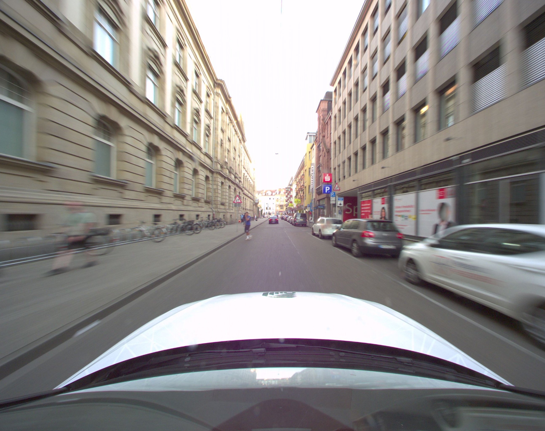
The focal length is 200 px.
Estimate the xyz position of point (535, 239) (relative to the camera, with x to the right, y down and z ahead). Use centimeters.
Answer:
(334, 32, 262)

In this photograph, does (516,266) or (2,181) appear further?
(2,181)

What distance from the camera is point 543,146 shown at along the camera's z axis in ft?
19.3

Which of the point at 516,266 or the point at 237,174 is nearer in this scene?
the point at 516,266

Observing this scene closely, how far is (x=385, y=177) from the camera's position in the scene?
1448 cm

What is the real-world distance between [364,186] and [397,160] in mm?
5026

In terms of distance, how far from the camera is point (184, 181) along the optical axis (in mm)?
16941

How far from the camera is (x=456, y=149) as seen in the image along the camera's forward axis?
28.5ft

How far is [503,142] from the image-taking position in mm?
7013

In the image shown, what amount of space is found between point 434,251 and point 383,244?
311cm

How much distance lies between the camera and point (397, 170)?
12.9m

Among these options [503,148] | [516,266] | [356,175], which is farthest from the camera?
[356,175]

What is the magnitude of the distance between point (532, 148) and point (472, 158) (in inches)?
66.0

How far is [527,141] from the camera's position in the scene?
6364 millimetres

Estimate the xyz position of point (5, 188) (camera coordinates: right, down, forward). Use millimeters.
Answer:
(-7526, -693, 5658)

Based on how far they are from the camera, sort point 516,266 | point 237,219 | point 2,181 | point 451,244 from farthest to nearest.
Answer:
point 237,219 → point 2,181 → point 451,244 → point 516,266

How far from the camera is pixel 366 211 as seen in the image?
57.1 ft

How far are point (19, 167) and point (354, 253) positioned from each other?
11.1m

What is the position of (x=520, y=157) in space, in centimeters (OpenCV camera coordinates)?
(889, -203, 744)

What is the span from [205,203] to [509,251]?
22.4m

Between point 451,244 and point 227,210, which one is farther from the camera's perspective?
point 227,210

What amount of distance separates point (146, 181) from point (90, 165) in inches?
177

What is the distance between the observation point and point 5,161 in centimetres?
563
